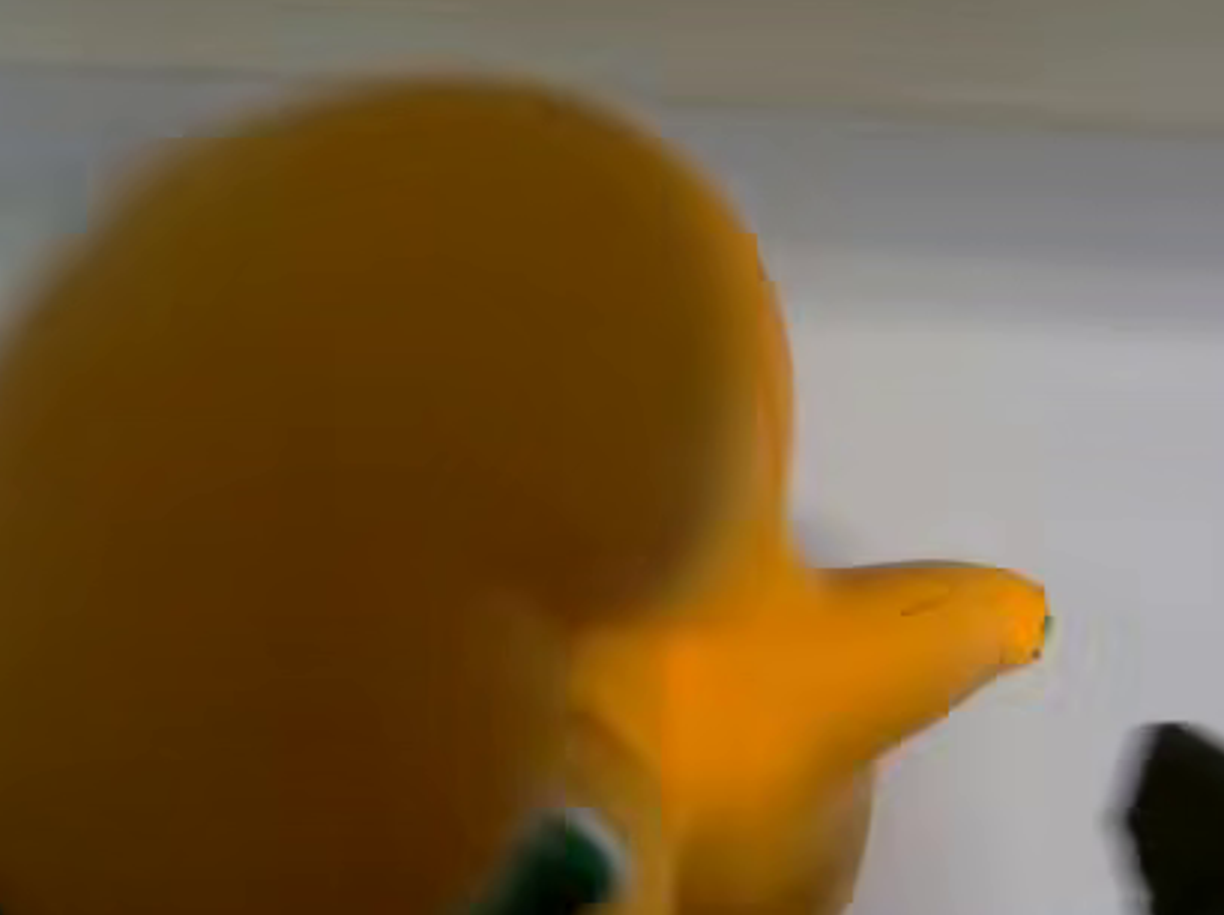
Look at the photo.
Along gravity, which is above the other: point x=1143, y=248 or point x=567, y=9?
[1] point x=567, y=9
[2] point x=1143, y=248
[1] point x=567, y=9
